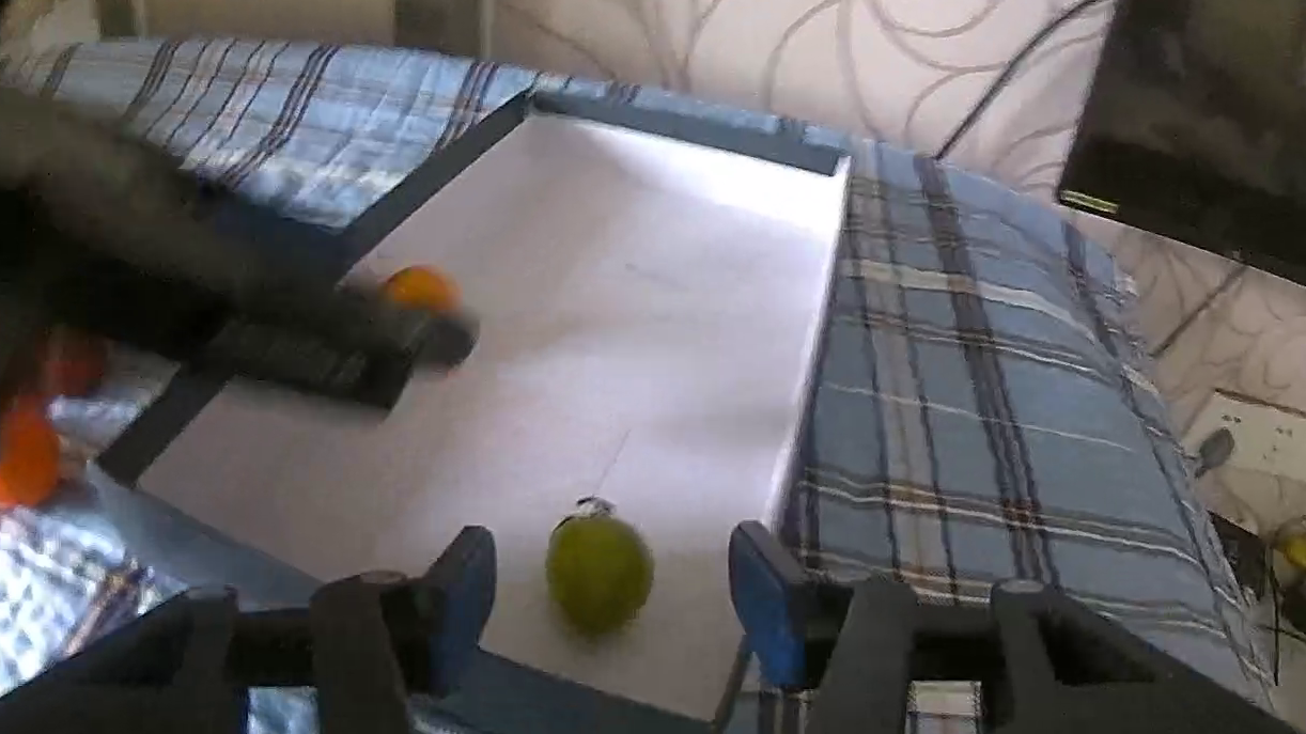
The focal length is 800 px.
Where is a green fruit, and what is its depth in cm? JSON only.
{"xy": [596, 560], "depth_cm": 19.0}
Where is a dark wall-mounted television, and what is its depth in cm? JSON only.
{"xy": [1268, 115], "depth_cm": 39.9}
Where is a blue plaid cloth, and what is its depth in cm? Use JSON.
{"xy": [988, 424], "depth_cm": 28.3}
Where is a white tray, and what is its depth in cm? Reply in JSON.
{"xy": [643, 284], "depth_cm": 32.9}
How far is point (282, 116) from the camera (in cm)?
43.5
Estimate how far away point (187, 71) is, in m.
0.45
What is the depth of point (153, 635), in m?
0.07
